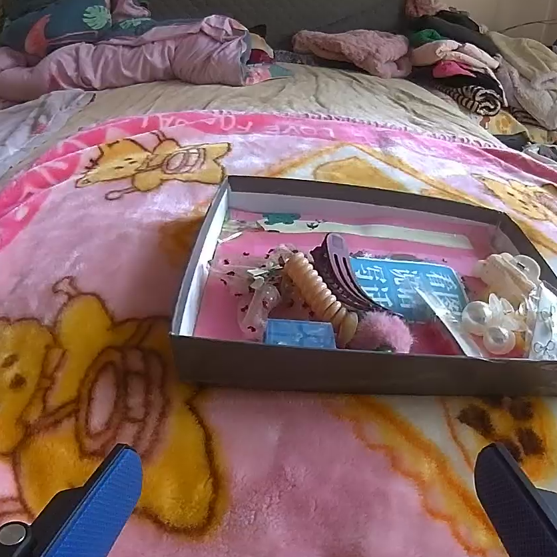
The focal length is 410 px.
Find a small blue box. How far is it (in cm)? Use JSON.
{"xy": [299, 334], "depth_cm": 24.7}
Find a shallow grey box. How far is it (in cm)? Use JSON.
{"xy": [373, 372], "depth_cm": 23.5}
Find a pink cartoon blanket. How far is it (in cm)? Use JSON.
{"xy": [293, 526], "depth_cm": 18.9}
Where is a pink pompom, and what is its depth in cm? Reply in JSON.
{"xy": [383, 334], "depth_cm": 24.3}
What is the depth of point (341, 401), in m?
0.245
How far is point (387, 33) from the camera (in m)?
1.452
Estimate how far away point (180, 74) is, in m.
1.045
